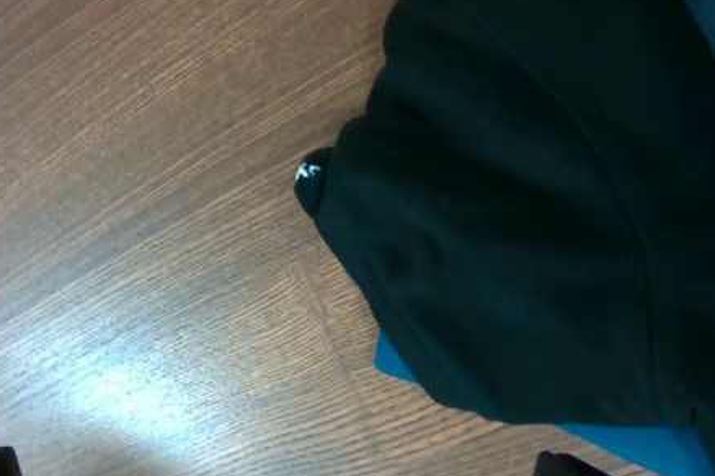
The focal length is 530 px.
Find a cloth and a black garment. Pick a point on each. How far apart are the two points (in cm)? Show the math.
Cloth: pixel (658, 447), depth ≈ 19.4 cm
Black garment: pixel (557, 202), depth ≈ 18.9 cm
Gap across the image ≈ 9.9 cm
Depth gap = 19.4 - 18.9 = 0.5 cm
Total distance = sqrt(gap across the image^2 + depth gap^2) = sqrt(9.9^2 + 0.5^2) = 9.9 cm
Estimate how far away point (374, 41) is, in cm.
23.1
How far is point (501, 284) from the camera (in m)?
0.19
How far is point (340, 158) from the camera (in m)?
0.20
